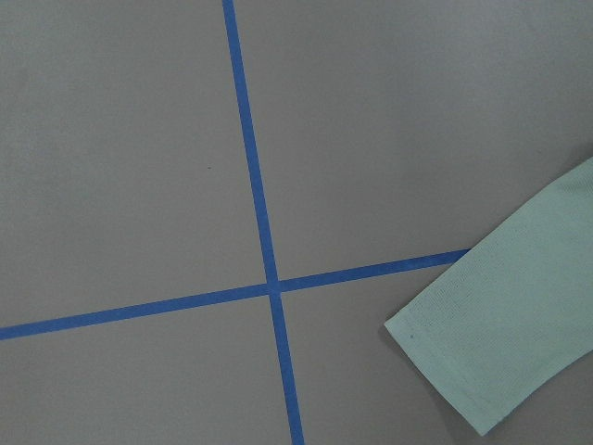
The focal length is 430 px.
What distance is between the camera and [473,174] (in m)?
0.386

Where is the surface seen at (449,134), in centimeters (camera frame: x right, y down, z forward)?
(13.8, -8.2, 39.0)

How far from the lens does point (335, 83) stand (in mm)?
394

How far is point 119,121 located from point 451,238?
313 millimetres

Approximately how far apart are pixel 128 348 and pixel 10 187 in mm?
175

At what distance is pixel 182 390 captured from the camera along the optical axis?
14.15 inches

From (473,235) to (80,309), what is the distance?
1.135 ft

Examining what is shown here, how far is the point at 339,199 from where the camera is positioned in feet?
1.250

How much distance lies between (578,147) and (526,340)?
0.181 metres

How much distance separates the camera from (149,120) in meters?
0.387

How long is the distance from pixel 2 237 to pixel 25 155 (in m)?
0.075

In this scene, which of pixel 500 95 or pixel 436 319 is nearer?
pixel 436 319

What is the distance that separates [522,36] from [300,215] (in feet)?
0.885

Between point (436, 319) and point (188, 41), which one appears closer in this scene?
point (436, 319)

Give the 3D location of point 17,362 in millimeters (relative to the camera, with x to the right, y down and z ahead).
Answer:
(-235, 115, 360)

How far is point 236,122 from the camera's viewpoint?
0.388 meters

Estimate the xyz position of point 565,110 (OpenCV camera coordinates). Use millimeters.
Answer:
(247, -105, 395)

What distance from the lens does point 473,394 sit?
0.358 metres

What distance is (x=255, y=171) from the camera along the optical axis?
383 mm

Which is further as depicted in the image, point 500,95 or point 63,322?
point 500,95

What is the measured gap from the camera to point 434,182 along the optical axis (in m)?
0.385
